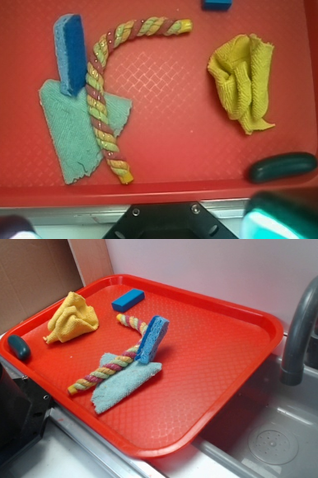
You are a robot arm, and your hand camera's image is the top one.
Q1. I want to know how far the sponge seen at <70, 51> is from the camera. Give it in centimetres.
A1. approximately 25.2 cm

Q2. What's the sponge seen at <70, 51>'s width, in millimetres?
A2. approximately 29 mm

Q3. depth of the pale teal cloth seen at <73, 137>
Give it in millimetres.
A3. approximately 275 mm

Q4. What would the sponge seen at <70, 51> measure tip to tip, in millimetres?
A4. approximately 76 mm

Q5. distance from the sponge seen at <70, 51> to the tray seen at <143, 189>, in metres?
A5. approximately 0.151 m

